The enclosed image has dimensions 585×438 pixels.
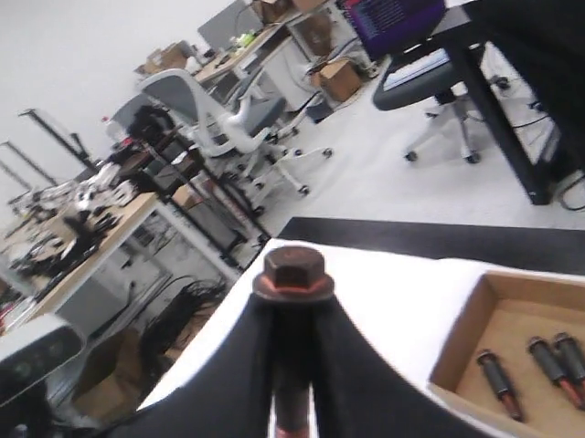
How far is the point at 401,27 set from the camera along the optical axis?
1.95m

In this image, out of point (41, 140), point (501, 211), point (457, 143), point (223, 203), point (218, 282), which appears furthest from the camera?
point (41, 140)

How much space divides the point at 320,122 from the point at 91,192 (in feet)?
6.10

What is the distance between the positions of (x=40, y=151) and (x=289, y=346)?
388.1 centimetres

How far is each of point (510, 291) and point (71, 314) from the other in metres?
2.89

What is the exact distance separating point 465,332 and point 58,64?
4.03 meters

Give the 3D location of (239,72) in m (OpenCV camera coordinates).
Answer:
(-0.401, -0.946, 3.367)

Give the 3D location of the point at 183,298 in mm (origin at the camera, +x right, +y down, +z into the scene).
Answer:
(-534, 489, 2174)

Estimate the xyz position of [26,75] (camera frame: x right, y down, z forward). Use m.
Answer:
(-2.119, -0.976, 3.574)

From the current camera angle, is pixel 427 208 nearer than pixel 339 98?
Yes

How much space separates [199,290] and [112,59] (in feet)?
8.63

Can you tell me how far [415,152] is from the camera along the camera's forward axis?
87.70 inches

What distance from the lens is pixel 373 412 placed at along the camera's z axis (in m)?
0.07

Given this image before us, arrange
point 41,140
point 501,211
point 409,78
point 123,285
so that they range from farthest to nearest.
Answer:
1. point 41,140
2. point 123,285
3. point 409,78
4. point 501,211

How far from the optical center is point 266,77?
139.75 inches

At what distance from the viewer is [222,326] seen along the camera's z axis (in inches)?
32.55

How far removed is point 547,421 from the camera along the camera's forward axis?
15.70 inches

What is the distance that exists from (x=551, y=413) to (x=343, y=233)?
45.9cm

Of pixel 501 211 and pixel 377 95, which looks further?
pixel 377 95

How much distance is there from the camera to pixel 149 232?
349.4 centimetres

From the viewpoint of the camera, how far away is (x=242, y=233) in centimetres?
260.8

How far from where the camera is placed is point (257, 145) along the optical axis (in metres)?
2.55

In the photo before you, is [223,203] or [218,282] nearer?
[218,282]
